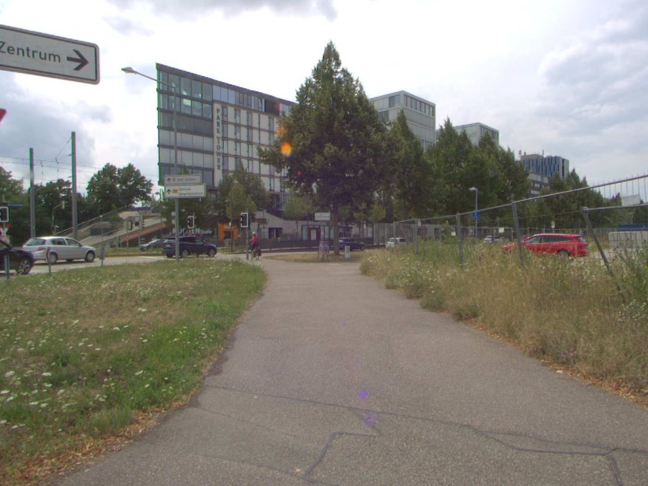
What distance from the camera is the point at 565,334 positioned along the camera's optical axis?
556cm

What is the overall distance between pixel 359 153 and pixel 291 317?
23075 millimetres

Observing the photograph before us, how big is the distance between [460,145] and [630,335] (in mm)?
45349

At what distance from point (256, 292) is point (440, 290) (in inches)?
197

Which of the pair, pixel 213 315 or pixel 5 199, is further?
pixel 213 315

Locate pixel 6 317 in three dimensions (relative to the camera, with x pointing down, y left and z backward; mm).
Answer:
(1177, 5222, -7606)

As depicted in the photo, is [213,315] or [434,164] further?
[434,164]

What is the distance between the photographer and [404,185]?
4239cm

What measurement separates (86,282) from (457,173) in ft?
135

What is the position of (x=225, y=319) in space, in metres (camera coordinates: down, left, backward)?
(1.23, 1.63, -7.72)

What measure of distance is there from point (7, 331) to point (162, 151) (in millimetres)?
75838

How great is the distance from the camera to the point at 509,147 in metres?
55.6

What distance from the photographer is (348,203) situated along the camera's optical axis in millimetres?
32125

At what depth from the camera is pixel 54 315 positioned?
7.24 m

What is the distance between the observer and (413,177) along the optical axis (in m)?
39.7

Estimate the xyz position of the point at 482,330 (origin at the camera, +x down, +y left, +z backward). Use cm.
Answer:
(124, -234, -693)

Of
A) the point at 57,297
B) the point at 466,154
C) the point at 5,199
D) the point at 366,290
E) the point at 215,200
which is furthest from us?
the point at 215,200

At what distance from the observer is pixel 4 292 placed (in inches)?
420

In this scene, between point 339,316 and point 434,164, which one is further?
point 434,164

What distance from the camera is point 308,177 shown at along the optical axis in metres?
33.4

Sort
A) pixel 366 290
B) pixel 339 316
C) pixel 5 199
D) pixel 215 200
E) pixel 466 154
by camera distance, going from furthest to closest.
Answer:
pixel 215 200, pixel 466 154, pixel 366 290, pixel 339 316, pixel 5 199

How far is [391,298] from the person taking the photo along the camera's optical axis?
11.0m

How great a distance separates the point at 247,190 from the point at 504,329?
215ft
